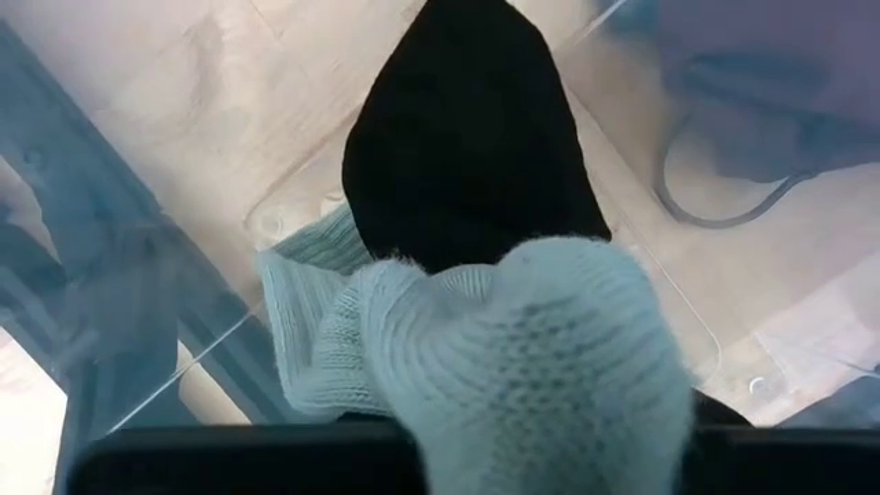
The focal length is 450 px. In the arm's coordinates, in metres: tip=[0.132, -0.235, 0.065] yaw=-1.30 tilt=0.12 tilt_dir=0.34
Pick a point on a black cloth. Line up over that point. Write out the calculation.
Black cloth: pixel (468, 138)
Where the gripper would land: (470, 256)
Offset right in the picture ~ -0.004 m
Offset up in the picture ~ 0.047 m
Picture right, in the arm's axes = (cos(yaw), sin(yaw)) = (cos(-1.30), sin(-1.30)) = (0.267, -0.964)
Picture up, in the arm's axes = (-sin(yaw), cos(yaw)) = (0.964, 0.267)
Move = offset right * picture right + offset up * picture up = -0.004 * (0.267, -0.964) + 0.047 * (0.964, 0.267) = (0.044, 0.016) m
Goal = tip + move = (0.132, -0.235) + (0.044, 0.016) = (0.176, -0.219) m
Length of the move = sqrt(0.044**2 + 0.016**2) = 0.047 m
Lined up before the move (within 0.02 m)? 0.047 >= 0.02, so no
